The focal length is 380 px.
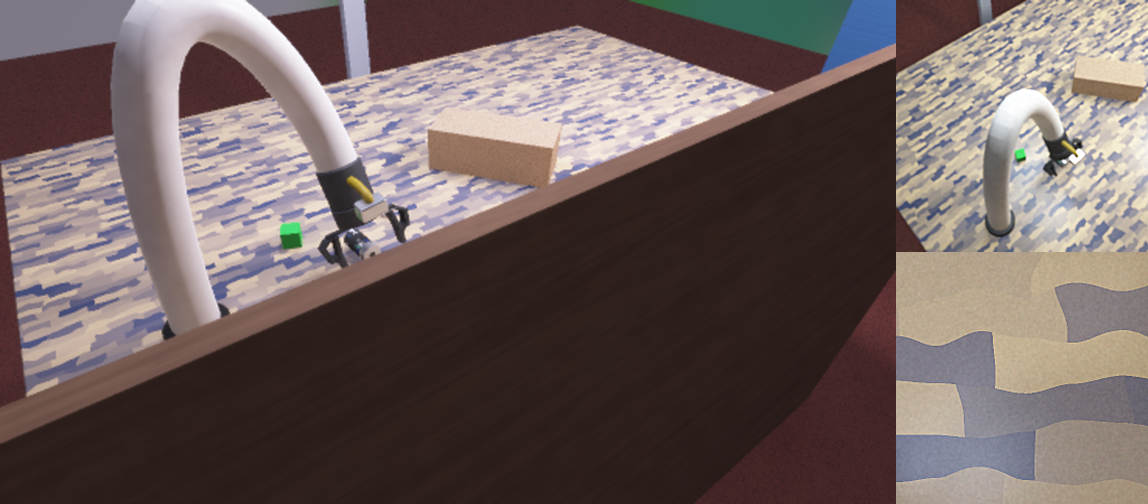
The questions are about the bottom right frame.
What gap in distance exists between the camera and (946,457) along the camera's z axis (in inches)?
4.56

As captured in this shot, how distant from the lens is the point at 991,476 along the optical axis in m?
0.116

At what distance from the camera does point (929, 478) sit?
0.115 m

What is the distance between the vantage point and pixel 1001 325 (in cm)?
12.0

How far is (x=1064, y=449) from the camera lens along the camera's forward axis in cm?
11.7
